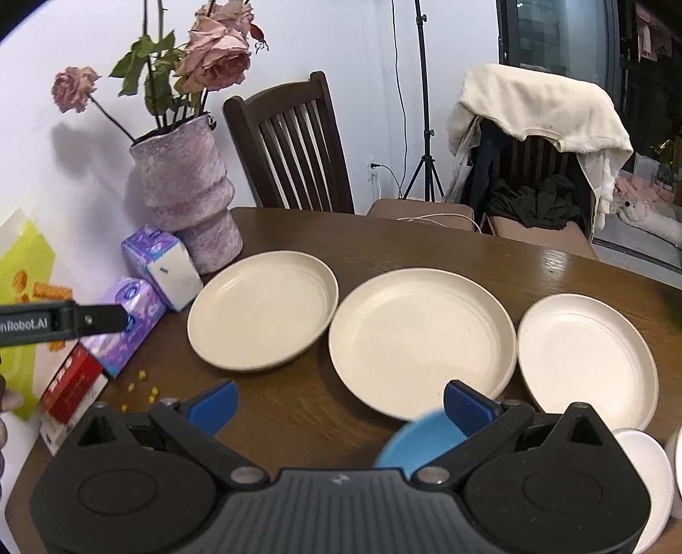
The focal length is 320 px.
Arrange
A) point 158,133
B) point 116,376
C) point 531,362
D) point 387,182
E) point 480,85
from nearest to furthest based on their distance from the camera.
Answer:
point 531,362 → point 158,133 → point 116,376 → point 480,85 → point 387,182

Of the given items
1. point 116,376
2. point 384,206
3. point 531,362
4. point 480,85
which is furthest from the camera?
point 384,206

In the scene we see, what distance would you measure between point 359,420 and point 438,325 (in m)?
0.139

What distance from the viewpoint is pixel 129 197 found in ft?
1.369

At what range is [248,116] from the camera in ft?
1.862

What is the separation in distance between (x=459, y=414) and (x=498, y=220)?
3.270 ft

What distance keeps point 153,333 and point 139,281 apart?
0.258ft

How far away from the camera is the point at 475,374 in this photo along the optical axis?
0.975 feet

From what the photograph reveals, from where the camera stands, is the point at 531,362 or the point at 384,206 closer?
the point at 531,362

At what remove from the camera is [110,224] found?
1.310ft

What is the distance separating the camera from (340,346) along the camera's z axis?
331 mm

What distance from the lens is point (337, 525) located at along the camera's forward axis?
1.68 inches

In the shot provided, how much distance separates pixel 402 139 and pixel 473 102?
2.151 feet

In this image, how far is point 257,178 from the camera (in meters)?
0.674

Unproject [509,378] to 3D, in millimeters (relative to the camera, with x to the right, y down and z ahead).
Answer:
(160, 67, 267)

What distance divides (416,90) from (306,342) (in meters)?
1.372

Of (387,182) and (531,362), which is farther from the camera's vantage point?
(387,182)

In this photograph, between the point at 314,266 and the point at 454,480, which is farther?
the point at 314,266

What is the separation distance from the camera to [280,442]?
0.929 feet

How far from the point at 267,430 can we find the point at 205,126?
0.393 meters

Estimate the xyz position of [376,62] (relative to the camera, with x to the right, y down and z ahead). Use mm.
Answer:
(160, -1138, 1137)

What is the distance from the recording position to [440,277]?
1.230ft

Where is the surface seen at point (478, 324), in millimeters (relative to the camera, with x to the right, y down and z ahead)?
(154, 19, 336)
